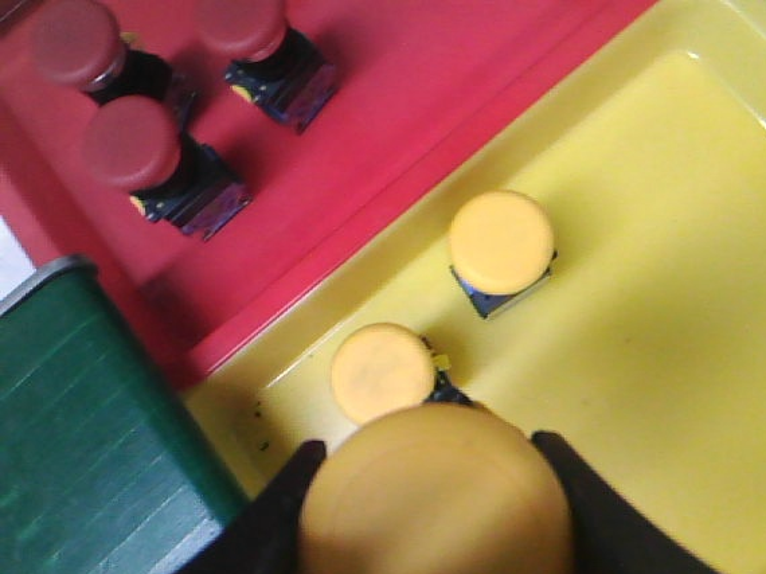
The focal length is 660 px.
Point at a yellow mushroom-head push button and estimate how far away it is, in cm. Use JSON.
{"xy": [437, 534], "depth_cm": 8.5}
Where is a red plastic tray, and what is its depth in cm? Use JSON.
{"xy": [440, 74], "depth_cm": 32.4}
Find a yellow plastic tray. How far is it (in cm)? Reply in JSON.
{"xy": [688, 342], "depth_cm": 28.6}
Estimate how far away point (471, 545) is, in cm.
8.4
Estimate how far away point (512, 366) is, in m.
0.295
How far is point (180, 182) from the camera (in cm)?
27.7
